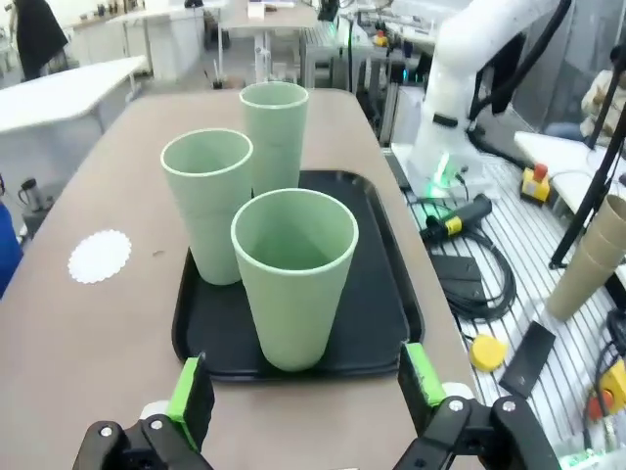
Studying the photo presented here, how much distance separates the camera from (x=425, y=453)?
78 millimetres

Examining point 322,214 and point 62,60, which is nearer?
point 322,214

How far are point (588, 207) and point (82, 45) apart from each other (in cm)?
468.5

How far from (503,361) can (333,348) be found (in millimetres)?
331

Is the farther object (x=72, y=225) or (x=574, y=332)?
(x=574, y=332)

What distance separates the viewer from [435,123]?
73.2cm

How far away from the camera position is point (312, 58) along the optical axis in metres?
1.97

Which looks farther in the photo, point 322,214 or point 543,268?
point 543,268

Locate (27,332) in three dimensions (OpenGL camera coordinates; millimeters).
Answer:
(-346, -114, -322)

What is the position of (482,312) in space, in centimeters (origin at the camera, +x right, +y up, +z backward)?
(29.2, -12.6, -54.7)

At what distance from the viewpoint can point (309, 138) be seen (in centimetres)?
66.9

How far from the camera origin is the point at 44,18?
92.44 inches

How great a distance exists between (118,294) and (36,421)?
186 millimetres

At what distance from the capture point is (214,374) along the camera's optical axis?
319 millimetres

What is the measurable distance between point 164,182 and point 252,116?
231 mm

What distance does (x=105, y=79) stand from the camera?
40.47 inches

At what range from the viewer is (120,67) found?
1.14 m
